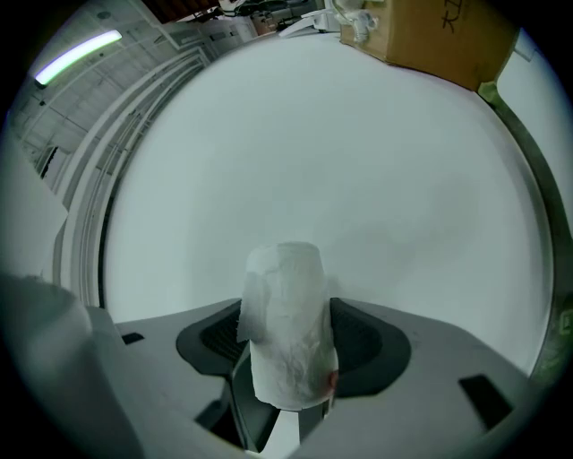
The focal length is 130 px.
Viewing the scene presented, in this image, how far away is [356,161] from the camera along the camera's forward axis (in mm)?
195

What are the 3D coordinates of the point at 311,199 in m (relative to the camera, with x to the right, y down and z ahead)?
(0.035, -0.045, 0.197)

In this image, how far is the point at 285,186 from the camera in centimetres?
21.2

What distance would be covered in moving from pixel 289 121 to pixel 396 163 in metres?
0.232

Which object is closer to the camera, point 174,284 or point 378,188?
point 378,188

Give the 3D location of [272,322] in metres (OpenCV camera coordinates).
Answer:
(-0.011, 0.067, 0.086)

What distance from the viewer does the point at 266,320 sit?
8.7cm

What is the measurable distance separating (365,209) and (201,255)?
282 millimetres

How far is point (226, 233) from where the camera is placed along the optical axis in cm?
21.8

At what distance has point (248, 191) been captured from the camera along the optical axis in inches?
8.94

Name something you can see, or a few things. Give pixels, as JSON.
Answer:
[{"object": "thin crumpled toilet paper roll", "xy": [287, 314]}]

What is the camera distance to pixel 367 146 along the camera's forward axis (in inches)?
7.77

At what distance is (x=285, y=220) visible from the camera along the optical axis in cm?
19.9

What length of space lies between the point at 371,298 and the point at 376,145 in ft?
0.820

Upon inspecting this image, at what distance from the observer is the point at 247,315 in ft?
0.295

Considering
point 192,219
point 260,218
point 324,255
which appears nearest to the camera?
point 324,255

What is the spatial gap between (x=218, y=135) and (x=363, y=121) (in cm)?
35.7

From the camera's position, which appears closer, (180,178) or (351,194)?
(351,194)
